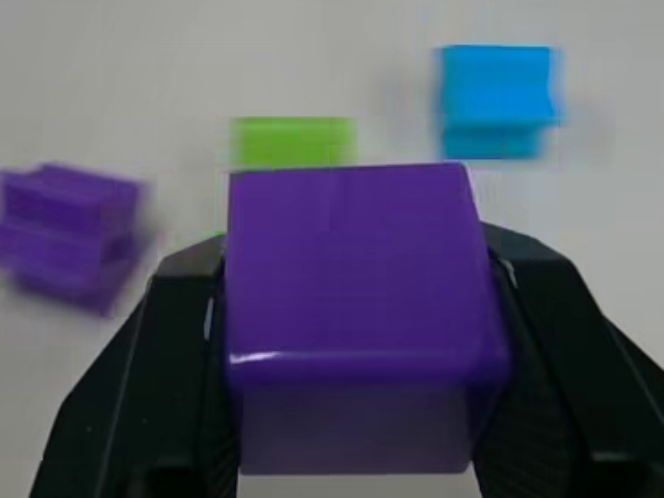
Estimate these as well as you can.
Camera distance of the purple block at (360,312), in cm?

Approximately 7.2 cm

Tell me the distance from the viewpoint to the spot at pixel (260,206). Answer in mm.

Approximately 80 mm

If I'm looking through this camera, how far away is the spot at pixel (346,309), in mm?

Approximately 72 mm

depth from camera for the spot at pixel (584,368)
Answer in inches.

Approximately 2.6 in

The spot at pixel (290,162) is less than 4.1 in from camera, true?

No

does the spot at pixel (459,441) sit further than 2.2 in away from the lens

Yes

